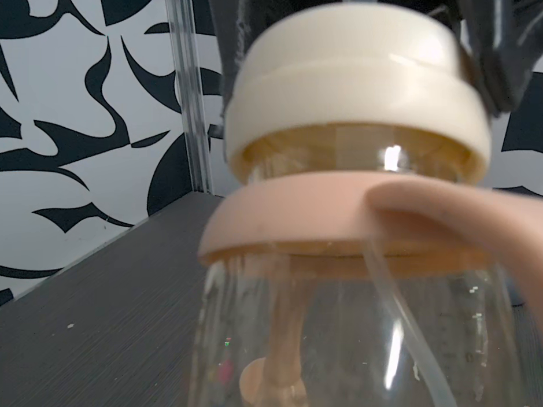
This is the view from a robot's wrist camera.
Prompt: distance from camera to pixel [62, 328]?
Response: 55.7 centimetres

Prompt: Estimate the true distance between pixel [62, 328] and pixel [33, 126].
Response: 27.5 centimetres

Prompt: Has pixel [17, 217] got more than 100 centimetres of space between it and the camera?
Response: No

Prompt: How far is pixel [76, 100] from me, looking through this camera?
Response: 69.4 centimetres

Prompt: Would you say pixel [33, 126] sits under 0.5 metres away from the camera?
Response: No

